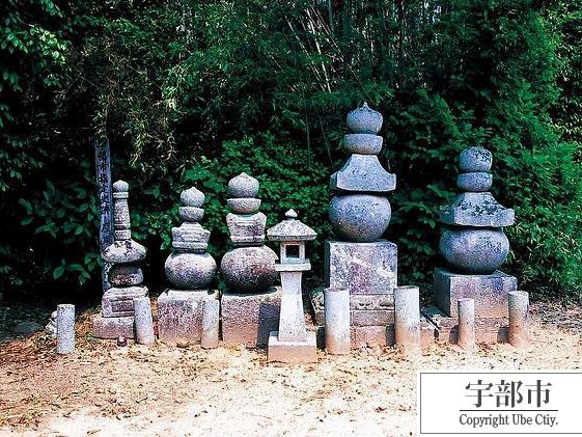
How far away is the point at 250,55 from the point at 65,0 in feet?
6.47

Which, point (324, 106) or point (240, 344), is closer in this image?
point (240, 344)

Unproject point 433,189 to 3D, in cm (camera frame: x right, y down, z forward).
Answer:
(150, -31, 635)

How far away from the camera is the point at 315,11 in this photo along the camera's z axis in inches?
279

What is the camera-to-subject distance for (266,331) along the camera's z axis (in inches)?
198

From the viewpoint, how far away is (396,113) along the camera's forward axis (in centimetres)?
672

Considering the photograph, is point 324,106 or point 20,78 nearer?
point 20,78

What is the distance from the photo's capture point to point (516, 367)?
443 centimetres

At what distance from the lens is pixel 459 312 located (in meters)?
4.88

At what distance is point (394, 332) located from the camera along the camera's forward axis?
4902 millimetres

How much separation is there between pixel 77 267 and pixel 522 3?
5.42 meters

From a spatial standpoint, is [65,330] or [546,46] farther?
[546,46]

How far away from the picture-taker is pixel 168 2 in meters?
6.91

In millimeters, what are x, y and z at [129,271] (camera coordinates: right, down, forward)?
(-1416, 463, 5244)

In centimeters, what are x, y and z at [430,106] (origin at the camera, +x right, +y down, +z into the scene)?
(149, -120, 646)

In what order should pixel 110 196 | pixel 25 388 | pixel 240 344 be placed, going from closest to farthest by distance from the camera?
pixel 25 388
pixel 240 344
pixel 110 196

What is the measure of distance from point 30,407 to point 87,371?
2.15 feet

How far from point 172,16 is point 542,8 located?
4.37 m

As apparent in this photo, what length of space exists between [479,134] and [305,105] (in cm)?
190

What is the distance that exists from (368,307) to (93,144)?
11.2ft

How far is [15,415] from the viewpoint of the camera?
368cm

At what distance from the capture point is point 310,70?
6911 millimetres

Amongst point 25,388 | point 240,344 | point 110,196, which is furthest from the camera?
point 110,196
